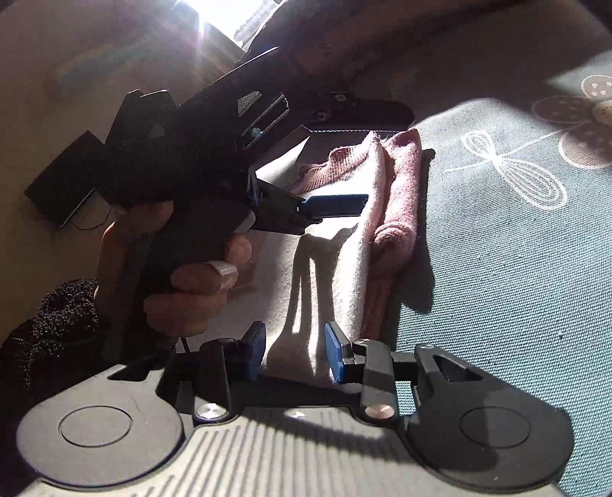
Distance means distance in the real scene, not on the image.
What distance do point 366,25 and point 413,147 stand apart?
1.920 ft

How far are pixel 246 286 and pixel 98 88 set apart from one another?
2728mm

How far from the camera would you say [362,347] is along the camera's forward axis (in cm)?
10.0

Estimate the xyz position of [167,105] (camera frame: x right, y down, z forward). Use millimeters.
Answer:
(-90, -110, 164)

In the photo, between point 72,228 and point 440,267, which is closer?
point 440,267

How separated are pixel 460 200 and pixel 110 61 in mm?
3076

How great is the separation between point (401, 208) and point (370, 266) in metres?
0.049

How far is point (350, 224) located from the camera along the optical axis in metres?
0.220

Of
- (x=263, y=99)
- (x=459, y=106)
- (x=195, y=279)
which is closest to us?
(x=263, y=99)

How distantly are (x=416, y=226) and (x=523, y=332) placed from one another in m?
0.104

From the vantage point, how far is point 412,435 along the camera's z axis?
0.158 ft

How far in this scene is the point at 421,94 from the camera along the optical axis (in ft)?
1.027

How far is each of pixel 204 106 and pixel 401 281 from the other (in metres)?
0.147

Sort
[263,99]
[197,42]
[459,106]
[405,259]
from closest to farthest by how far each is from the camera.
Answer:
[263,99]
[405,259]
[459,106]
[197,42]

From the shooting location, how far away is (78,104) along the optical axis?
1.584 m

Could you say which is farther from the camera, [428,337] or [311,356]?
[311,356]

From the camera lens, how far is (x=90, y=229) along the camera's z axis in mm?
1640

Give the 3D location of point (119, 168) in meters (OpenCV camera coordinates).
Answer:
(-0.094, -0.050, 0.125)

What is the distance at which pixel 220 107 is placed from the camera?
11.9 centimetres

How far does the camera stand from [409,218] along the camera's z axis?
17.9 cm

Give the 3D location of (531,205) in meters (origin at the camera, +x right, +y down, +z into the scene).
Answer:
(0.137, -0.033, 0.121)

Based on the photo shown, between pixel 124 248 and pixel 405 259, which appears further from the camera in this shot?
pixel 405 259

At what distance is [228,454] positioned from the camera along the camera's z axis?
0.045 meters
